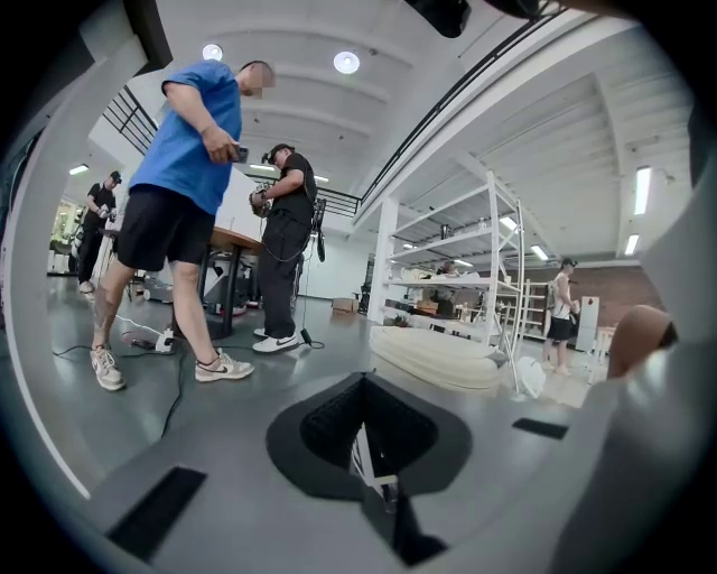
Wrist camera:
Can you tell how far the bin at column 437, row 358 is from the camera?
Answer: 0.8 feet
Is the surface at column 402, row 304 located more distant from the camera compared to the surface at column 283, row 214?
Answer: yes
What's the as-the-crow-flies distance from the bin at column 437, row 358 to the surface at column 402, row 304?
Answer: 7.4 feet
